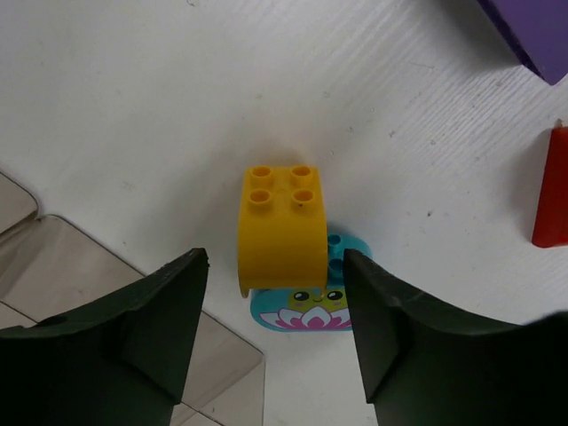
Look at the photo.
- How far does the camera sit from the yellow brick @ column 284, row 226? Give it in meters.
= 0.126
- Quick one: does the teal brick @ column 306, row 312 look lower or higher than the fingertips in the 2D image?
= lower
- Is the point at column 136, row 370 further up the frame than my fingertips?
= no
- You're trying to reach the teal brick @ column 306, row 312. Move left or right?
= right
